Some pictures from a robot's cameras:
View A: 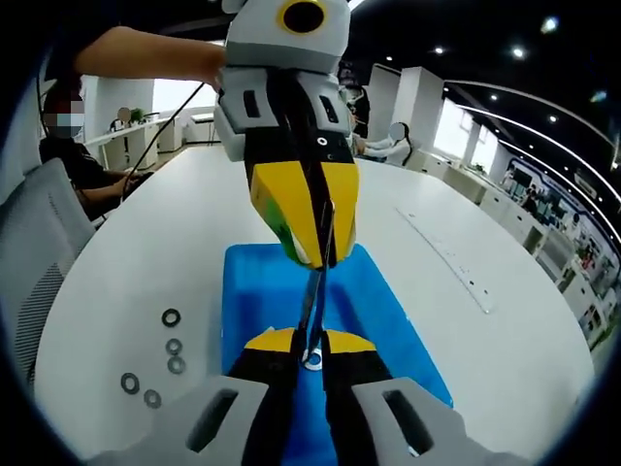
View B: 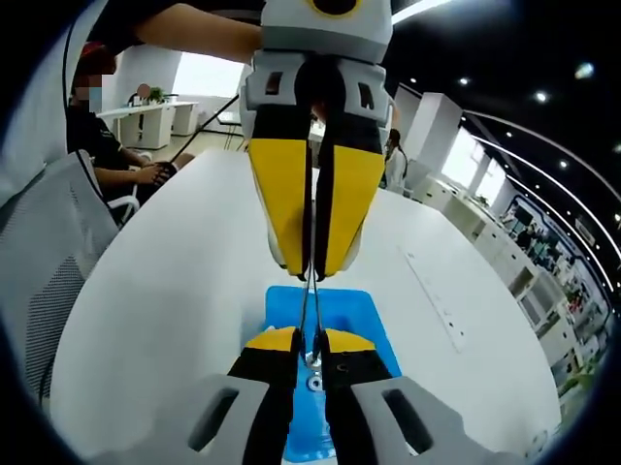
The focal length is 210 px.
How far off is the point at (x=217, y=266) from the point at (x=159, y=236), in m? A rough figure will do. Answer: 0.1
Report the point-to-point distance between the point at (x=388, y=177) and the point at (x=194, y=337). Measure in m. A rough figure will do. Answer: 2.3
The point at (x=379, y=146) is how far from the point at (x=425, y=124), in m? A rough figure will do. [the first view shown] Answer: 2.4
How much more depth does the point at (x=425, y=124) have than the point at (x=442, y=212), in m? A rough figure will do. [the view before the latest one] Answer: 2.8
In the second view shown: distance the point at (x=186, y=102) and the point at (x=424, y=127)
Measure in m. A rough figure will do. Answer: 4.8
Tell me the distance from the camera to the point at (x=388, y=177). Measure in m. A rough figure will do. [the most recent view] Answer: 2.1
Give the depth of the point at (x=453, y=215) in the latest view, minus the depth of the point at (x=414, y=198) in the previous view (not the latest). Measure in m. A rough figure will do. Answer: 2.0
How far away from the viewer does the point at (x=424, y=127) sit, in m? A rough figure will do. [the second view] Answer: 3.3
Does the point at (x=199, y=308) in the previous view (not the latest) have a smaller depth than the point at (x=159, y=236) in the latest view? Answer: yes
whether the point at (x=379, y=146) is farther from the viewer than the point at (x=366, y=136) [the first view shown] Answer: no
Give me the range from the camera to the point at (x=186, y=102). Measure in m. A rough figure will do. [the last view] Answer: 2.8
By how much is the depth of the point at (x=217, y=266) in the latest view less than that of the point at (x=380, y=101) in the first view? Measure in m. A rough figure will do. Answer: 3.4
